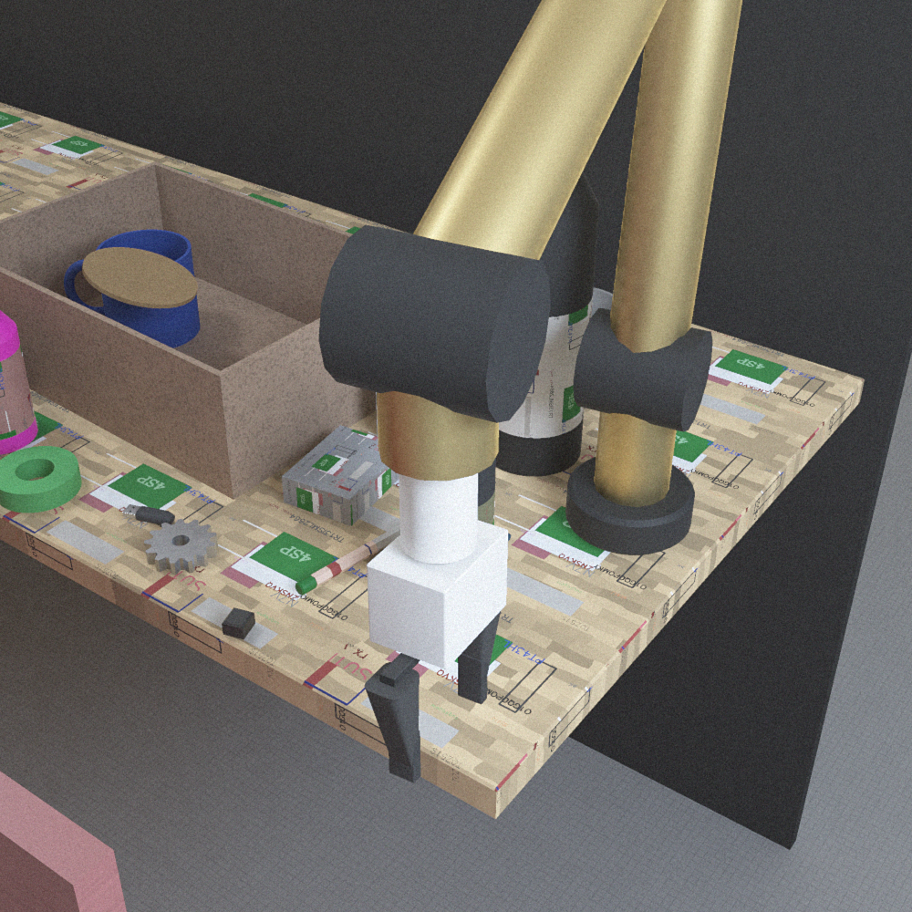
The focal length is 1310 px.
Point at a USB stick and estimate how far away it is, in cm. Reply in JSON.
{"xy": [149, 514], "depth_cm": 106.2}
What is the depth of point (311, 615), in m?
0.976
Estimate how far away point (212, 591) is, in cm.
99.8
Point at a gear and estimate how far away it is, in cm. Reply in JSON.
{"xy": [181, 546], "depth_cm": 102.3}
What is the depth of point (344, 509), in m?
1.059
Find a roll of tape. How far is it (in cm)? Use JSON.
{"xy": [42, 490], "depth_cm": 107.1}
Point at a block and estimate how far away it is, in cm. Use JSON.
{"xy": [238, 623], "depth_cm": 94.8}
